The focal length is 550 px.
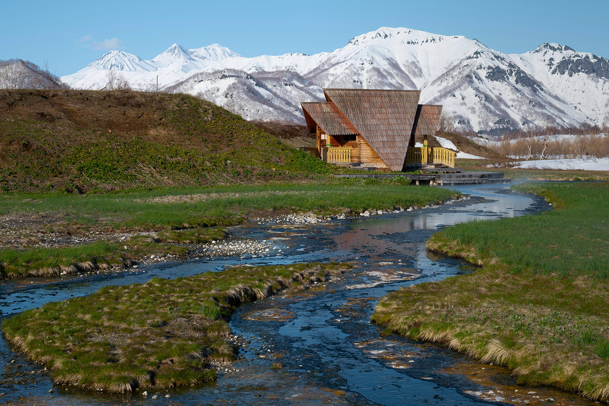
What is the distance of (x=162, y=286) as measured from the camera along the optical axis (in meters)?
14.9

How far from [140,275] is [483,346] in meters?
10.8

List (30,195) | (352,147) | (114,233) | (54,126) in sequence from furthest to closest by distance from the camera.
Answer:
(352,147)
(54,126)
(30,195)
(114,233)

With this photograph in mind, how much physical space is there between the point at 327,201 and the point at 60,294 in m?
20.2

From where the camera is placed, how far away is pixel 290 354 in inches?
432

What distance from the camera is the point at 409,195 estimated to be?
124 ft

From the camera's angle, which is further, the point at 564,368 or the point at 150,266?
the point at 150,266

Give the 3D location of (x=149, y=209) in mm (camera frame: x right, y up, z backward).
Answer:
(-8125, -346, -28969)

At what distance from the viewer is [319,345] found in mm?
11477

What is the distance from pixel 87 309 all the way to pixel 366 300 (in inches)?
274

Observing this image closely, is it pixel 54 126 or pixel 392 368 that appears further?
pixel 54 126

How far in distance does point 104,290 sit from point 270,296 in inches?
172

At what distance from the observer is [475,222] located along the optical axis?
81.9 ft

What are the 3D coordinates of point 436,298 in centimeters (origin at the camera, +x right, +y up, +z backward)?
(327, -237, -1373)

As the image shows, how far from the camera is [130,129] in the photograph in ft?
168

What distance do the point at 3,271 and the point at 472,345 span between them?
13.7m

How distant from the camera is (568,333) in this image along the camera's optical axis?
1072cm

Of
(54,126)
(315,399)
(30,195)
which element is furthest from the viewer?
(54,126)

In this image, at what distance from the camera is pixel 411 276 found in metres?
17.3

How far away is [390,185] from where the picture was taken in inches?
1806

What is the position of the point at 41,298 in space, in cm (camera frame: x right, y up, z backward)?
(-690, -252, -1452)

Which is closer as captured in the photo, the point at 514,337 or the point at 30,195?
the point at 514,337

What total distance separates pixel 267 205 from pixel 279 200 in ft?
5.71
